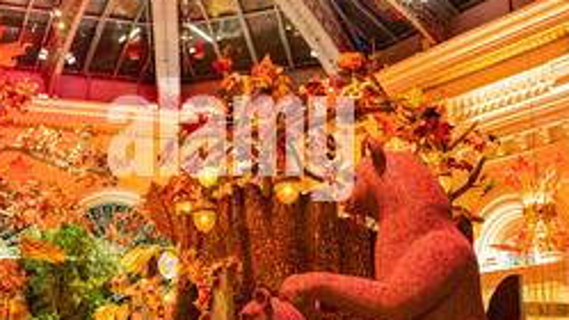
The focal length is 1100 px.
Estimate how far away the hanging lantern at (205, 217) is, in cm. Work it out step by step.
Endpoints: (204, 200), (204, 234)
Actual span ≈ 22.5 cm
Span in pixels = 234 - 200 = 34 px
Distance from the camera = focal length × actual span / span in pixels = 1100 × 22.5 / 34 = 727.9 cm
